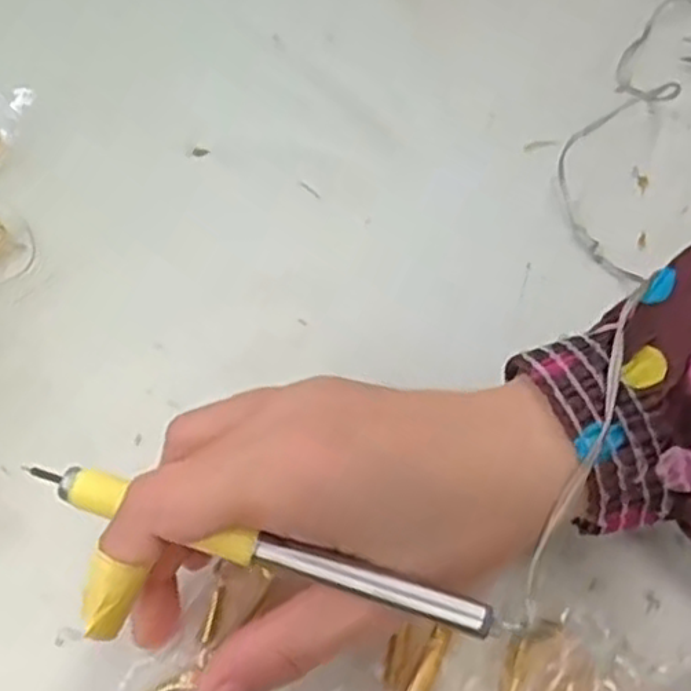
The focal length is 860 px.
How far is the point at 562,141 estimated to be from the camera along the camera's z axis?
389 mm

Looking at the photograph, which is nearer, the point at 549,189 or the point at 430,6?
the point at 549,189

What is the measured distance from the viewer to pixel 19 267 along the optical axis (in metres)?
0.37

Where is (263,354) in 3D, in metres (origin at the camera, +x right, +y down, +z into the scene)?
(-0.032, 0.003, 0.343)

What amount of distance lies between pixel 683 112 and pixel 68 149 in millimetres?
301

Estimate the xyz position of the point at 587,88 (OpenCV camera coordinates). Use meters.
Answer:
(0.123, -0.131, 0.421)

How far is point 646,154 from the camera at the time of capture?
1.285 ft

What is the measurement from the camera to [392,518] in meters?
0.24

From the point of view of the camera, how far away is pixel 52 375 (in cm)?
33.9

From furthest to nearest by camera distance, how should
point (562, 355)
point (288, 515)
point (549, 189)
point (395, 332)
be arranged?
point (549, 189), point (395, 332), point (562, 355), point (288, 515)

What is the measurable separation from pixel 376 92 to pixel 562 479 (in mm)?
257

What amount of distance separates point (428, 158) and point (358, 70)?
0.08 metres

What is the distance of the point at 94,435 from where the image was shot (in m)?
0.32

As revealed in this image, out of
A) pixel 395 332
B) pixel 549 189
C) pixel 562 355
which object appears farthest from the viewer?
pixel 549 189

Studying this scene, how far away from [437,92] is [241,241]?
0.14 m

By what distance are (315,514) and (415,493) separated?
0.03m

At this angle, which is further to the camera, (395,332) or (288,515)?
(395,332)

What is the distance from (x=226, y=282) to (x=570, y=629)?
0.19 metres

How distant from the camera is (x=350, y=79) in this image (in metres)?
0.44

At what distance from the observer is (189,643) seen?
267 millimetres

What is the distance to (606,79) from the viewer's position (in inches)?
16.96

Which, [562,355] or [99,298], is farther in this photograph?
[99,298]

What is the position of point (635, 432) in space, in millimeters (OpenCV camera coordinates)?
(83, 25, 245)
